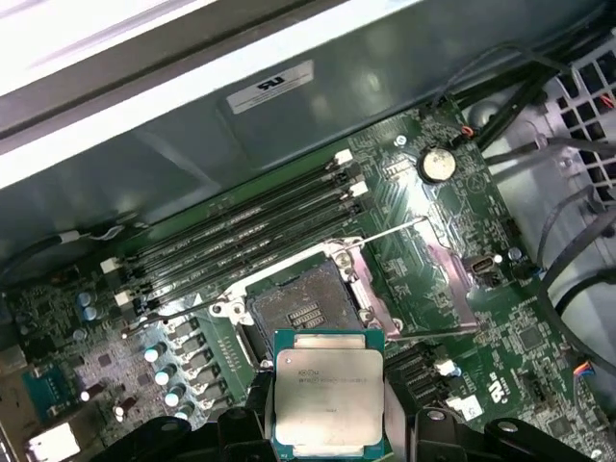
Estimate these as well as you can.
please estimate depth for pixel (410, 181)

9 inches

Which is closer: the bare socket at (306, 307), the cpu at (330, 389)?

The cpu

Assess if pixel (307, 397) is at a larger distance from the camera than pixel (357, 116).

No

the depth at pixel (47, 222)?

6 inches

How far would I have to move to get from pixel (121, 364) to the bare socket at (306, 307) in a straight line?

5 inches

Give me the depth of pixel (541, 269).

8 inches

